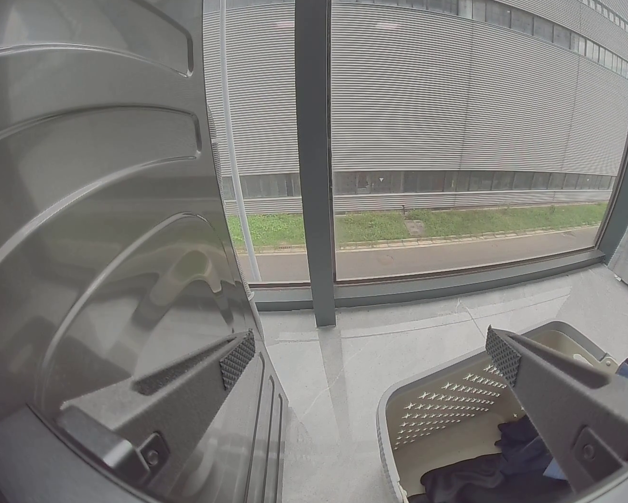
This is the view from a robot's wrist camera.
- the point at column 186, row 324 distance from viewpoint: 9.2 inches.
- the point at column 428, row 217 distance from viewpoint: 30.2 inches.
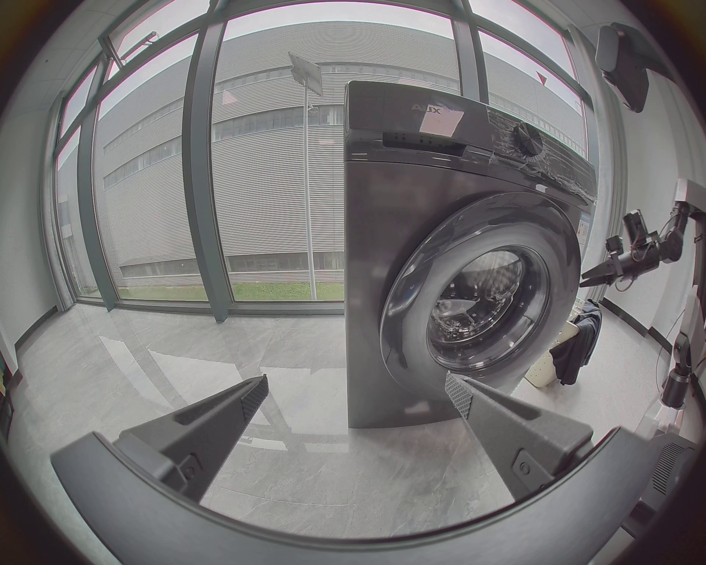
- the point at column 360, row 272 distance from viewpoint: 11.7 inches.
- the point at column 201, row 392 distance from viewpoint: 23.2 inches.
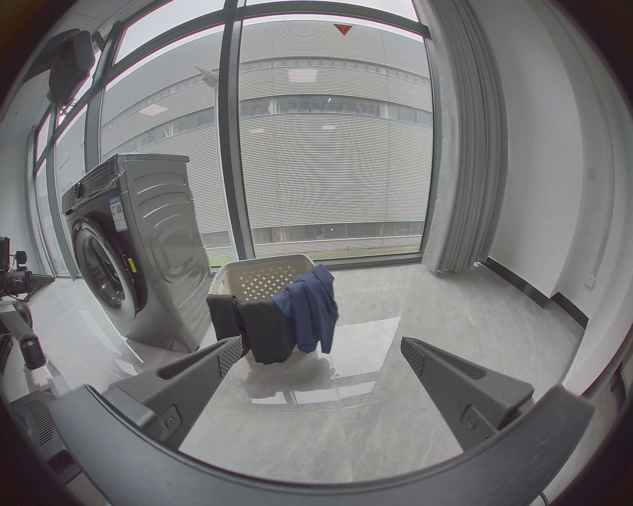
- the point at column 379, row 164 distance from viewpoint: 42.9 inches.
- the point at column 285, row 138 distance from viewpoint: 38.1 inches.
